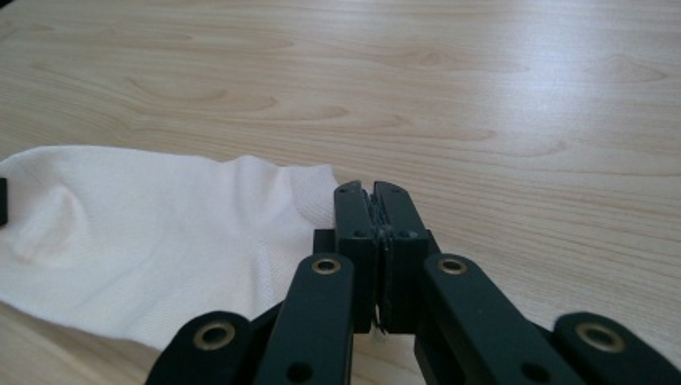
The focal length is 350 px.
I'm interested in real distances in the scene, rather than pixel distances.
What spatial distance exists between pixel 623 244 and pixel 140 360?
205 millimetres

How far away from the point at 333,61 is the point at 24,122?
238 mm

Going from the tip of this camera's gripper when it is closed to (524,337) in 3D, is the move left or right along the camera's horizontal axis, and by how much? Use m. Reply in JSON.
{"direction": "right", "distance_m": 0.019}

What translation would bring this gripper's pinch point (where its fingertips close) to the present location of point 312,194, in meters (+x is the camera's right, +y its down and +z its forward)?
(-0.020, -0.005, 0.032)

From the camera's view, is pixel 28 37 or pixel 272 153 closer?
pixel 272 153

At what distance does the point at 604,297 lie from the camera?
13.0 cm

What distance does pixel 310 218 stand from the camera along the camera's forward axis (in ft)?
0.457

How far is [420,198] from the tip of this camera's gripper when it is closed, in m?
0.064

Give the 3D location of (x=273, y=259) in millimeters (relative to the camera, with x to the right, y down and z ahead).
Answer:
(-24, 25, 128)

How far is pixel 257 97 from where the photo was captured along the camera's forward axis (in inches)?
9.20

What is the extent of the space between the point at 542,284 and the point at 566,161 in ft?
0.218

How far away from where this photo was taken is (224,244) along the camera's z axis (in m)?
0.139

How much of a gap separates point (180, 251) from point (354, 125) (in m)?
0.114

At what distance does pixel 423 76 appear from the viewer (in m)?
0.219

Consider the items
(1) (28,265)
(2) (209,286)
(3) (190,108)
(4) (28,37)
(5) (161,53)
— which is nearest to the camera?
(2) (209,286)

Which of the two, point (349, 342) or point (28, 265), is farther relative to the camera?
point (28, 265)

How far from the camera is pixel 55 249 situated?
6.02 inches

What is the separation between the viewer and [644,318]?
0.408 feet

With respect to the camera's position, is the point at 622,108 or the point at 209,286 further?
the point at 622,108

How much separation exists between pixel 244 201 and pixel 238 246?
24mm

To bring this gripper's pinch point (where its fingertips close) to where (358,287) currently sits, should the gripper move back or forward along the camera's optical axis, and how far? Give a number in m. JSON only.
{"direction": "back", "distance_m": 0.032}

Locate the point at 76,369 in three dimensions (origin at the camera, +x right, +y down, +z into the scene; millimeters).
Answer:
(-112, 76, 148)

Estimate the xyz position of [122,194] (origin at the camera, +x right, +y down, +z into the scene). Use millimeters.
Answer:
(-102, 1, 163)

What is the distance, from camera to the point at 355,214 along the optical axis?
9.0 cm

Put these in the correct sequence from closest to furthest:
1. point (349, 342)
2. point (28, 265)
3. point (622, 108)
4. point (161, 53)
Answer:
point (349, 342), point (28, 265), point (622, 108), point (161, 53)

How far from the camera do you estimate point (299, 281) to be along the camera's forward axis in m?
0.067

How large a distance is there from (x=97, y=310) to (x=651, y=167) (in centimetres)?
24.2
